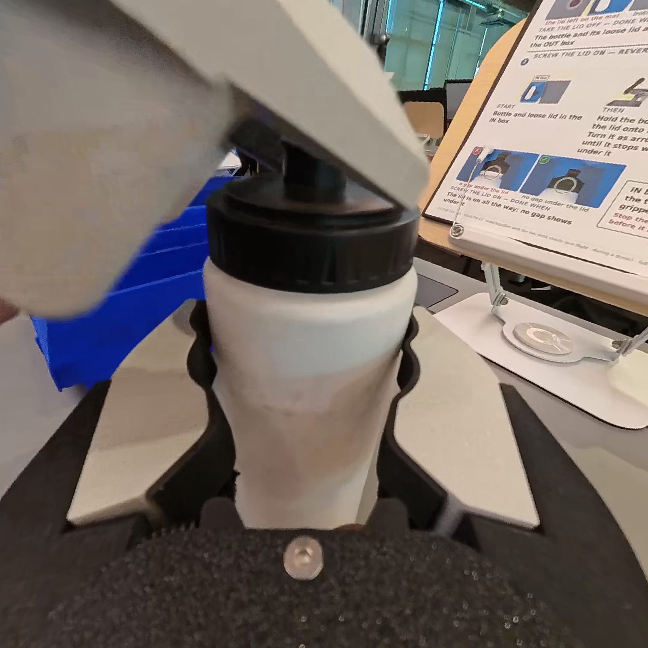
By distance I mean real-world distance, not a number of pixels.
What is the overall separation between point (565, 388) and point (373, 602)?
38.0cm

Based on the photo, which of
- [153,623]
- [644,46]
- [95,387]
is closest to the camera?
[153,623]

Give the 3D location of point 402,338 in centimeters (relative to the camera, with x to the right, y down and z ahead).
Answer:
(2.6, 0.5, 11.3)

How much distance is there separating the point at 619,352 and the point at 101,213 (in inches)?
19.44

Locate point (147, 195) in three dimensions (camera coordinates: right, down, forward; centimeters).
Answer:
(-2.6, -1.8, 4.6)

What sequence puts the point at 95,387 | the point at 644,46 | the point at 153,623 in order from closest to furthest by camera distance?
the point at 153,623
the point at 95,387
the point at 644,46

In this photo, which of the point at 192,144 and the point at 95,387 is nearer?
the point at 192,144

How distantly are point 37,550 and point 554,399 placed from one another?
395mm

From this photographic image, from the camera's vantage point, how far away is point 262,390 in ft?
0.337

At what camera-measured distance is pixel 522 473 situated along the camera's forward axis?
2.63 inches

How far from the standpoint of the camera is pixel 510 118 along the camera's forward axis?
0.335m

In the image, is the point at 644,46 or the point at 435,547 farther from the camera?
the point at 644,46

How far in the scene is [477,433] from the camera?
0.246 ft

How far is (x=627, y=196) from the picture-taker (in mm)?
273

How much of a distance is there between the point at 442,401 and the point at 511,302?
481 millimetres

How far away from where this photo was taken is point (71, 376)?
0.257m

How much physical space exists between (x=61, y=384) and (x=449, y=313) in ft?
1.438

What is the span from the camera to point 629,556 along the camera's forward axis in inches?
2.20

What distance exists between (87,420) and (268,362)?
0.151 ft

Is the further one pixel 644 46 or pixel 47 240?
pixel 644 46

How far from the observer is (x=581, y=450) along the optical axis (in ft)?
0.929

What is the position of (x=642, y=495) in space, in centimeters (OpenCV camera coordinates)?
(23.5, 12.7, 25.3)

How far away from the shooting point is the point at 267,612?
4.2 centimetres
